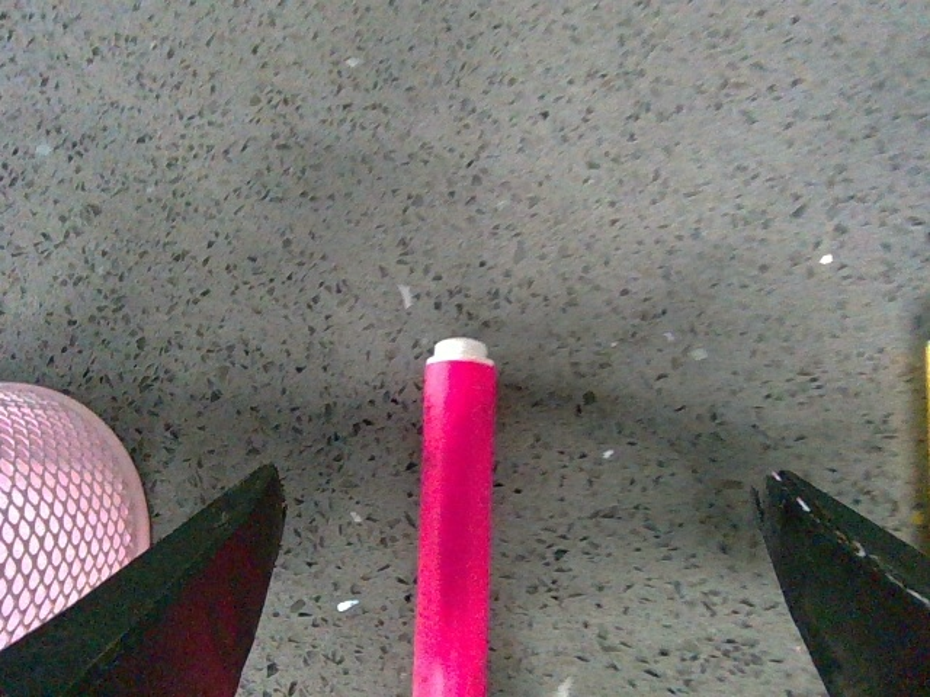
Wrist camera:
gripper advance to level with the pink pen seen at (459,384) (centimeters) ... 3.1
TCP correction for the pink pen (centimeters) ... 0.9 left and 0.1 up
